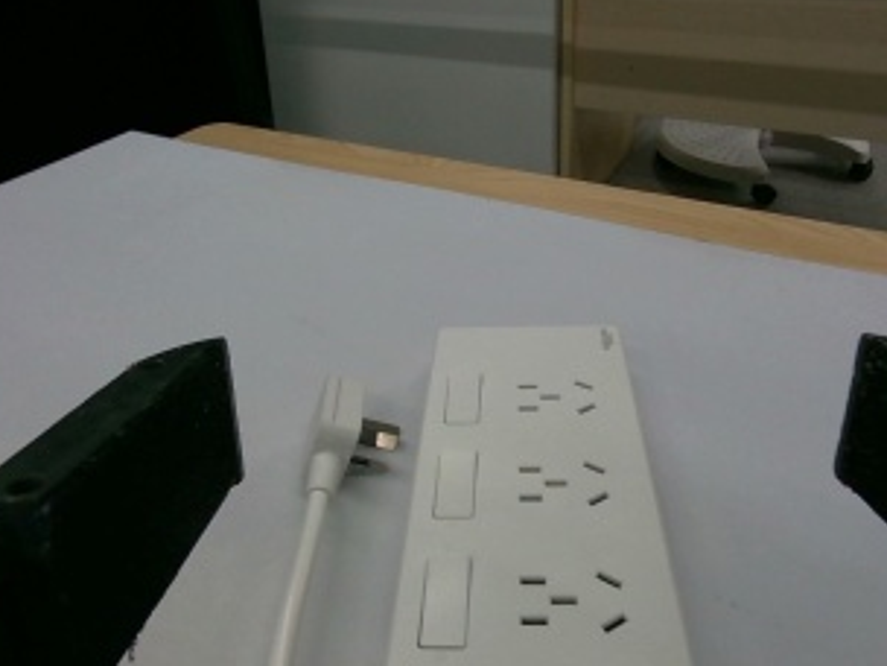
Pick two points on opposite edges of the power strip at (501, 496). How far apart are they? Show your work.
Physical span ≈ 8.3 cm
Endpoints: (412, 496), (655, 496)
Span in pixels = 655 - 412 = 243 px
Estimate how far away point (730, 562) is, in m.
0.222
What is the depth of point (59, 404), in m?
0.306
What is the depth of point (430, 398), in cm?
26.2
